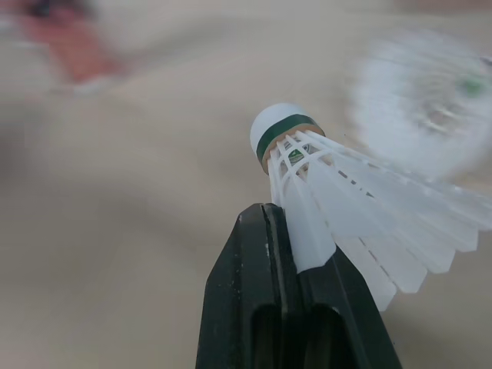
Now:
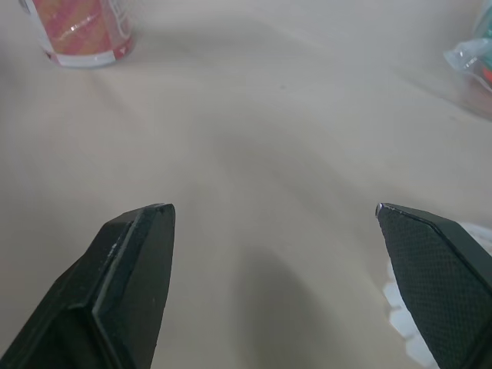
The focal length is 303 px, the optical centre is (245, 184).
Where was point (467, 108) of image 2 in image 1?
[398, 12]
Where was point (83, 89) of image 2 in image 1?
[96, 104]
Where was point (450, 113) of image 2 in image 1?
[385, 20]
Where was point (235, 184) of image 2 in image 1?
[226, 116]
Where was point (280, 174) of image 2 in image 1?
[258, 100]
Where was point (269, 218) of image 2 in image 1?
hidden
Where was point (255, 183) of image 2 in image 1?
[240, 111]
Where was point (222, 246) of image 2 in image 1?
[227, 151]
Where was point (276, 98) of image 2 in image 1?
[242, 59]
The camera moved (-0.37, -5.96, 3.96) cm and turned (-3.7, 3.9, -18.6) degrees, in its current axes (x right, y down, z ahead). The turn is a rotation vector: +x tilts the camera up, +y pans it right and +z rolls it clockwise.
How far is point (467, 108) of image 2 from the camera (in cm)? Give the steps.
In image 1: (398, 12)
Lens distortion: small
Corrected for the turn = (398, 12) rotated by (3.7, -3.9, 18.6) degrees = (427, 48)
Disparity in y = 48 − 108 = -60 px
Pixels from centre = 48 − 184 = -136 px
Depth = (focal length × move down − pixels from centre × move ahead) ÷ disparity = (303 × (-5.96) − (-136) × 3.96) ÷ (-60) = (-1805.88 − (-538.56)) ÷ (-60) = -1267.32 ÷ (-60) = 21.1 cm
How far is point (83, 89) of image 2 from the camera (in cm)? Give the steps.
In image 1: (96, 104)
Lens distortion: small
Corrected for the turn = (96, 104) rotated by (3.7, -3.9, 18.6) degrees = (105, 30)
Disparity in y = 30 − 89 = -59 px
Pixels from centre = 30 − 184 = -154 px
Depth = (focal length × move down − pixels from centre × move ahead) ÷ disparity = (303 × (-5.96) − (-154) × 3.96) ÷ (-59) = (-1805.88 − (-609.84)) ÷ (-59) = -1196.04 ÷ (-59) = 20.3 cm
